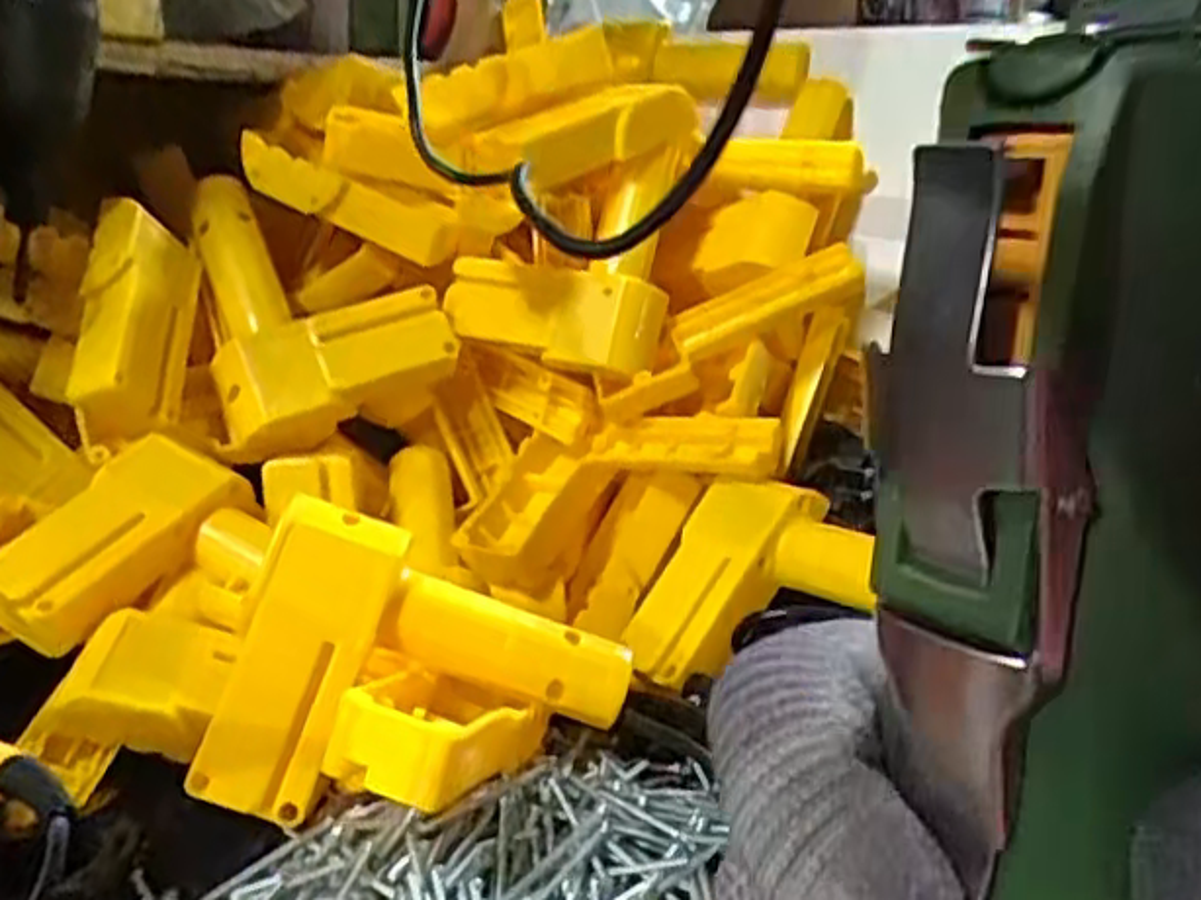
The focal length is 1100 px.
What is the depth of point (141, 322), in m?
0.491
